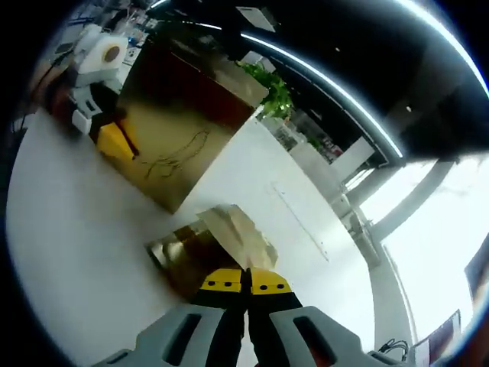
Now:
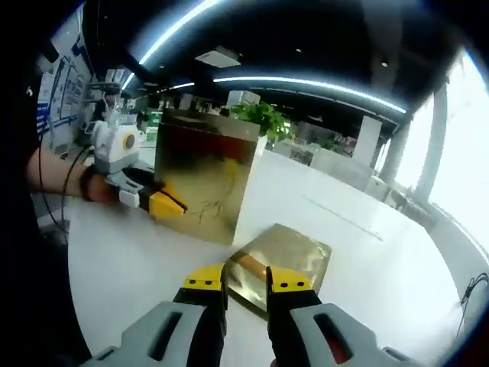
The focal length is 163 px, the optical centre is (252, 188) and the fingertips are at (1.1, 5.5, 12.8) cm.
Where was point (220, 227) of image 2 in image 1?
[168, 191]
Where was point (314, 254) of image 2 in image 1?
[263, 251]
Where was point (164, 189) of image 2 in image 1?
[122, 121]
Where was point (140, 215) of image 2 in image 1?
[90, 146]
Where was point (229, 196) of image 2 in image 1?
[193, 158]
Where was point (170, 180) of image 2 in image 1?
[133, 113]
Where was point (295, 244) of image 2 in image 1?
[250, 236]
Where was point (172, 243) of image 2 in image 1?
[112, 189]
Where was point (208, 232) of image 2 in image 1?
[155, 191]
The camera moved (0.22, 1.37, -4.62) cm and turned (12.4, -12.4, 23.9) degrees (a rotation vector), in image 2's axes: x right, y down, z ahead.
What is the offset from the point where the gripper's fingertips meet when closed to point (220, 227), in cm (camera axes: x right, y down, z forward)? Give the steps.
Same point in image 1: (168, 191)
Lens distortion: small
Corrected for the turn = (168, 191) rotated by (-12.4, 12.4, -23.9) degrees = (220, 251)
Parallax in y = 251 - 227 = 24 px
Pixels from centre = 251 - 188 = 63 px
Depth = (focal length * move down - pixels from centre * move ahead) / parallax = (163 * 1.37 - 63 * (-4.62)) / 24 = (223.31 - (-291.06)) / 24 = 514.37 / 24 = 21.4 cm
Right of the camera: about -4.3 cm
Down from the camera: about 5.3 cm
From the fingertips = (right, down, depth) - fingertips = (-4.3, 5.3, 21.4) - (1.1, 5.5, 12.8) = (-5.4, -0.2, 8.6) cm
Would closing now pinch that exact spot? no
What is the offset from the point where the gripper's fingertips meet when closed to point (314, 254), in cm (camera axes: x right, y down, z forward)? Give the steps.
Same point in image 1: (263, 251)
Lens distortion: too large to triangulate
Depth by eye: about 23.8 cm
Right of the camera: about 10.2 cm
Down from the camera: about 10.7 cm
From the fingertips = (right, down, depth) - fingertips = (10.2, 10.7, 23.8) - (1.1, 5.5, 12.8) = (9.1, 5.2, 11.0) cm
Would closing now pinch that exact spot? no
